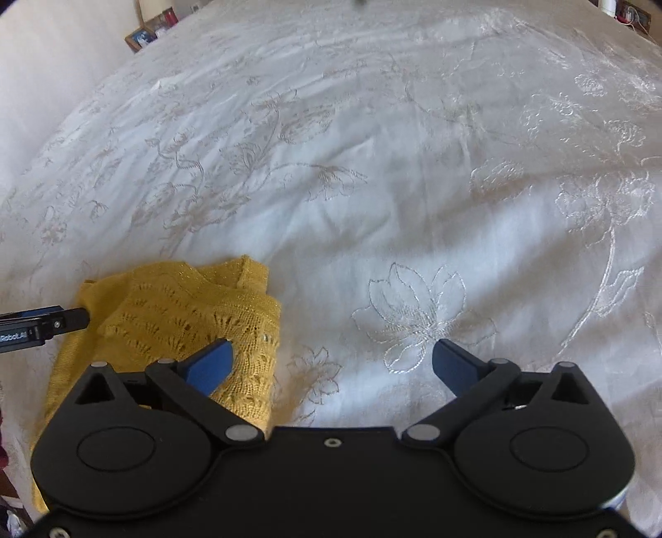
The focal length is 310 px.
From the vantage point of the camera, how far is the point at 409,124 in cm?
24.1

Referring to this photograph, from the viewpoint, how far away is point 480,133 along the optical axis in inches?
8.59

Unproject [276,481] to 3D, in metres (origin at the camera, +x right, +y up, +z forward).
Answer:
(-0.010, -0.036, 0.044)

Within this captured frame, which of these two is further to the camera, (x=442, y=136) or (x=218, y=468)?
(x=442, y=136)

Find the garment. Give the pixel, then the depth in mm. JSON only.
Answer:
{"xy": [173, 314], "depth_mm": 171}

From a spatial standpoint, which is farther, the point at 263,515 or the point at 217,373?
the point at 217,373

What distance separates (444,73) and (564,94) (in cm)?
14.3

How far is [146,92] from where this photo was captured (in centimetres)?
48.1

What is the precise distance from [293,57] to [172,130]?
7.88 inches

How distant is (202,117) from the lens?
0.332m

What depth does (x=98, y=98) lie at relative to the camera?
0.595 metres

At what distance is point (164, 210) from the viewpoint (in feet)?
0.850

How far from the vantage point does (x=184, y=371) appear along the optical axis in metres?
0.091

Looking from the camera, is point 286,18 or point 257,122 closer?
point 257,122

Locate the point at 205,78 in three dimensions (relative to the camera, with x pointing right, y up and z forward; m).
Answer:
(-0.222, 0.332, 0.416)

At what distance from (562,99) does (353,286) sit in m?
0.299

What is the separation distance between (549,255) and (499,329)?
0.059 metres

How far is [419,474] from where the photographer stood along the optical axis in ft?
0.147
